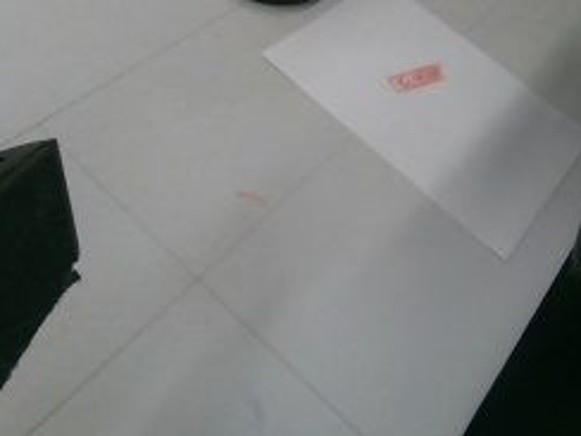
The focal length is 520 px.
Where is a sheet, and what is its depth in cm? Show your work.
Position in the image: (453, 125)
Edge pixels: (322, 17), (547, 197)
Size in the image = √((547 - 322)² + (197 - 17)²) = 288 px
Real size ≈ 14.7 cm
Depth = focal length · real size / size in the image = 520 · 14.7 / 288 = 26.5 cm
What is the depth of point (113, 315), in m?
0.18
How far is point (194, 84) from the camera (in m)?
0.23
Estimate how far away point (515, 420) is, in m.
0.20
